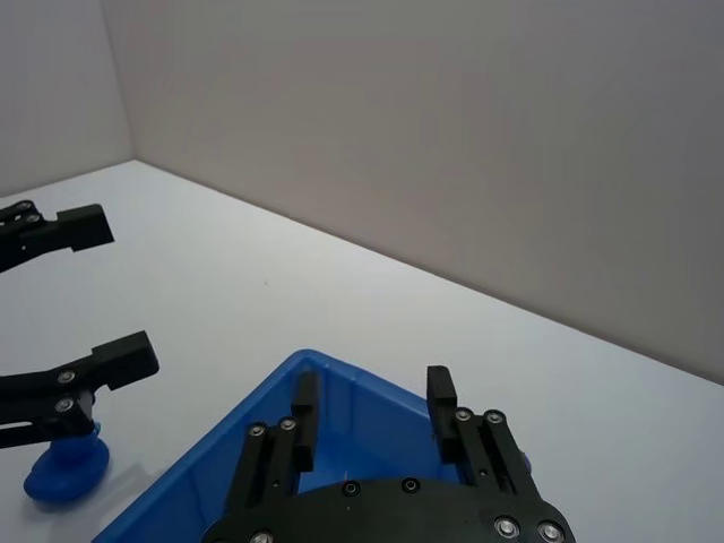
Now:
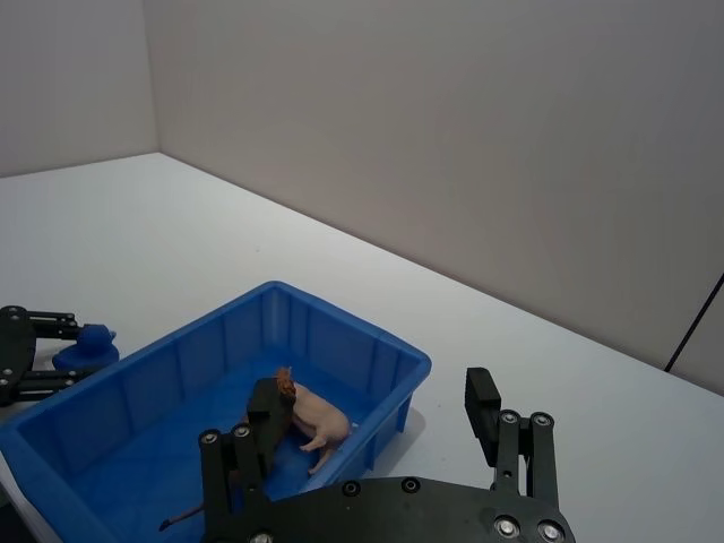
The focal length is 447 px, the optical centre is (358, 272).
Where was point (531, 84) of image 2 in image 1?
[603, 66]
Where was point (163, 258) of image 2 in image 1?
[155, 305]
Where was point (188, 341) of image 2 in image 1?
[205, 461]
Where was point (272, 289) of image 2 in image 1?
[302, 361]
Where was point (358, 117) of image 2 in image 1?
[373, 114]
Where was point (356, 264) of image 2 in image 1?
[385, 290]
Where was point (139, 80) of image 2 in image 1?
[104, 81]
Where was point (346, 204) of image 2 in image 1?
[363, 215]
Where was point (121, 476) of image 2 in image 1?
out of view
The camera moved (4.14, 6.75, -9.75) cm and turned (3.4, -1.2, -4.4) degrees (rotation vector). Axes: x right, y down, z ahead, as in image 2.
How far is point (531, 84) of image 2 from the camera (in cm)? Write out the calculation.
In image 1: (603, 66)
Lens distortion: small
With the camera's turn undone = (603, 66) rotated by (-3.4, 1.2, 4.4) degrees = (623, 114)
Shift in x = 623 - 531 = 92 px
Pixels from centre = 623 - 358 = 265 px
Depth = (focal length × move right - pixels from centre × move ahead) / shift = (447 × 4.14 - 265 × (-9.75)) / 92 = (1850.58 - (-2583.75)) / 92 = 4434.33 / 92 = 48.2 cm
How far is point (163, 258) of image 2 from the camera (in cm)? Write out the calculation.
In image 1: (155, 305)
Lens distortion: small
With the camera's turn undone = (155, 305) rotated by (-3.4, 1.2, 4.4) degrees = (162, 316)
Shift in y = 316 - 258 = 58 px
Pixels from centre = 316 - 272 = 44 px
Depth = (focal length × move down - pixels from centre × move ahead) / shift = (447 × 6.75 - 44 × (-9.75)) / 58 = (3017.25 - (-429)) / 58 = 3446.25 / 58 = 59.4 cm
